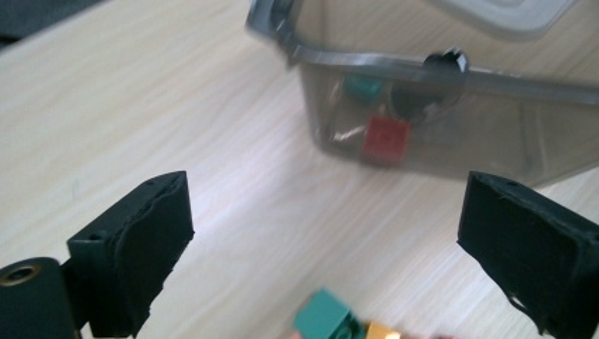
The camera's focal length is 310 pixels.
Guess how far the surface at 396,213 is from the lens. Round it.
10 in
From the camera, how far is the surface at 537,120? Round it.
6 in
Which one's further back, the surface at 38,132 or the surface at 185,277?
the surface at 38,132
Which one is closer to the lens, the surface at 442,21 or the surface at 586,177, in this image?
the surface at 586,177
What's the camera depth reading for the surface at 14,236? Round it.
10 in
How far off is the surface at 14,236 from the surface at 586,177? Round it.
18 in
